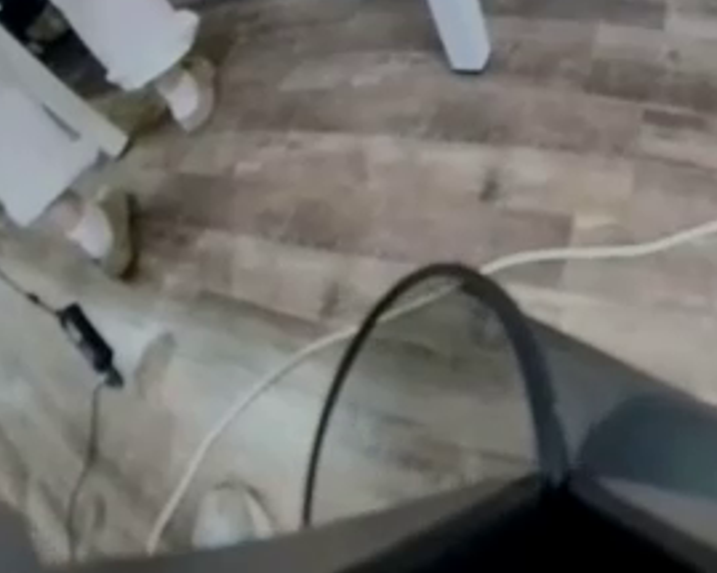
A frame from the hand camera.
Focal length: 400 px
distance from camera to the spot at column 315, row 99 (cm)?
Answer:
Somewhere near 75.7 centimetres.
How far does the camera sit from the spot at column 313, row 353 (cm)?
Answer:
Around 55.6 centimetres.
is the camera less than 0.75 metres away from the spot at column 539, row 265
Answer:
Yes
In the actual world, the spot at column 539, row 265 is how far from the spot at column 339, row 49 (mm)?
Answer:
I'd say 636 millimetres.
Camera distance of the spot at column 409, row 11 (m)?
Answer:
Around 0.754 metres.
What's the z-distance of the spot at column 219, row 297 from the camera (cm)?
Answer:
Close to 68.1 centimetres.
